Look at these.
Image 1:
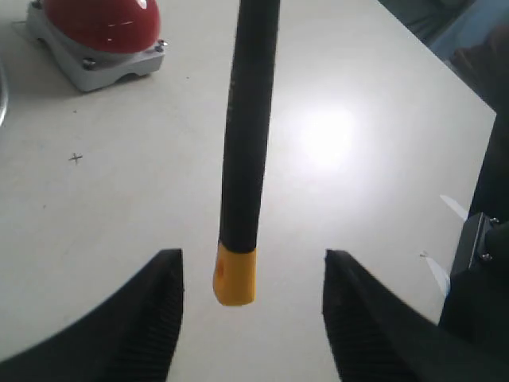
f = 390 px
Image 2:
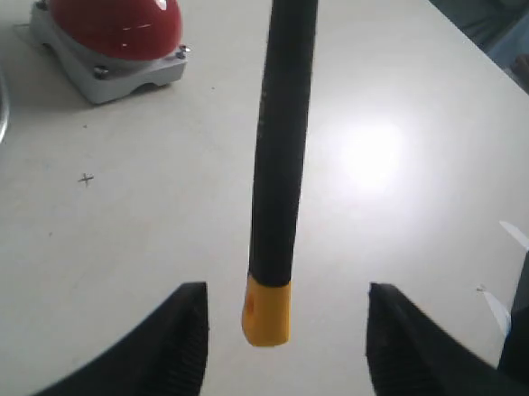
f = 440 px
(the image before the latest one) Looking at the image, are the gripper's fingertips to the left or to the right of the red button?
right
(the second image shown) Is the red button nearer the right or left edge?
left
